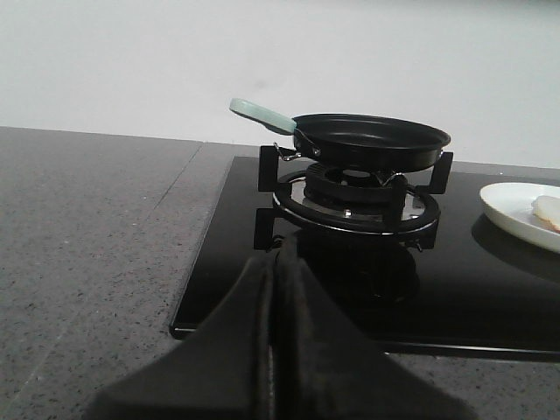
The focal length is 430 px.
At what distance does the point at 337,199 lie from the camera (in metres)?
0.422

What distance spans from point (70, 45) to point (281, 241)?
1.698 feet

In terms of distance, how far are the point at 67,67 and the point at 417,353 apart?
0.663 meters

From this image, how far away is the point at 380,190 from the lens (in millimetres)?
415

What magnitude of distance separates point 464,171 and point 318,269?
1.438 ft

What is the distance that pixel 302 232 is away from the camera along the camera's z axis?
39.3cm

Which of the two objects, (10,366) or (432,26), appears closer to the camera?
(10,366)

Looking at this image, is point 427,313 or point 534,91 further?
point 534,91

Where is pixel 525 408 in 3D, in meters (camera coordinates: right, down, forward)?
(0.123, 0.110, 0.217)

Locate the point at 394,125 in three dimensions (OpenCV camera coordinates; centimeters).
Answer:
(13.2, -7.6, 50.0)

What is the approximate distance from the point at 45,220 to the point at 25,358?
189 millimetres

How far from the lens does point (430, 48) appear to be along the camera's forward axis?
2.233ft

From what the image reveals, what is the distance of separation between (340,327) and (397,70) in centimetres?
67.3

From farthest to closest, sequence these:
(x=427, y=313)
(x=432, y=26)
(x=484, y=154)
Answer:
(x=484, y=154) > (x=432, y=26) > (x=427, y=313)

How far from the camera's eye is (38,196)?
1.444 feet

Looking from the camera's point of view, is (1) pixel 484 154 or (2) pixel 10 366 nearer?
(2) pixel 10 366

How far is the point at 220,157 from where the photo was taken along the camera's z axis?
638mm

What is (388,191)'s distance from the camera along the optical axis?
0.413 m

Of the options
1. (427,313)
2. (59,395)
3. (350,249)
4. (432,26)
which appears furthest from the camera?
(432,26)

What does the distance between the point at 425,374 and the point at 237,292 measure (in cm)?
18.2

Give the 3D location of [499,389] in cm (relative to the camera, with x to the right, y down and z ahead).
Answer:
(11.5, 10.5, 22.8)

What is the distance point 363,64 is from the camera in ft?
2.253

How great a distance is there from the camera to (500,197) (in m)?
0.492
